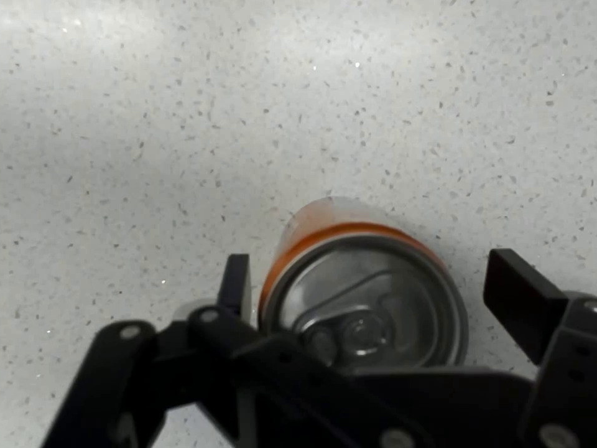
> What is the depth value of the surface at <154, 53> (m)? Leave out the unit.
0.216
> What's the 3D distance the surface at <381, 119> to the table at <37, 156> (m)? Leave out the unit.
0.170
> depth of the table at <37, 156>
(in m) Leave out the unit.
0.223
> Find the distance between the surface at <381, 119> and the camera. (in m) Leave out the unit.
0.219
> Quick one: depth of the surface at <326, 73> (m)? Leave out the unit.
0.217
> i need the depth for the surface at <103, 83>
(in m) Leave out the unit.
0.218
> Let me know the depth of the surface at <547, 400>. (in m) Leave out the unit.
0.080
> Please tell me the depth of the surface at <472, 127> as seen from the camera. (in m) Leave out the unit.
0.220
